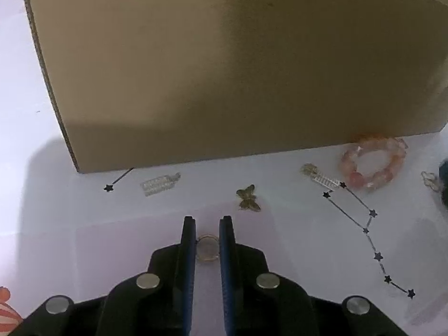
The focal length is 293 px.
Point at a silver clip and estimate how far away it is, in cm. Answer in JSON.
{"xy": [159, 184], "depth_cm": 15.2}
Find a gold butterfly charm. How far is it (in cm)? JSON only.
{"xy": [248, 197], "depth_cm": 15.2}
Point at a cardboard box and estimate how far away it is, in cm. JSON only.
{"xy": [254, 60], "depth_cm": 11.4}
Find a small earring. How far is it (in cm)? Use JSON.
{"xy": [430, 179], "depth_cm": 17.5}
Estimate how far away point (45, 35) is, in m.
0.09
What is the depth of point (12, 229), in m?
0.12
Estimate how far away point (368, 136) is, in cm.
18.4
